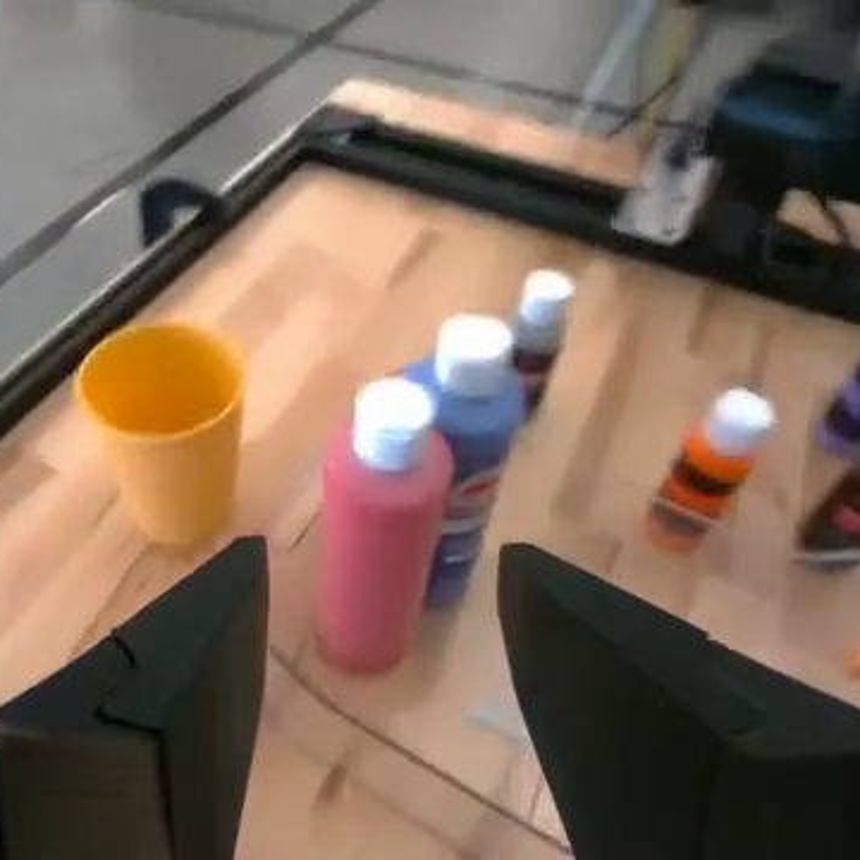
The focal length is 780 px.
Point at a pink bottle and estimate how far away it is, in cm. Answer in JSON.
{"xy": [390, 455], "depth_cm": 27.8}
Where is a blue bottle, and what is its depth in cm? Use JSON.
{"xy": [469, 378], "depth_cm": 29.9}
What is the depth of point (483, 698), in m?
0.373
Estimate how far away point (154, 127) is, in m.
2.505
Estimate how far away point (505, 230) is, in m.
0.637
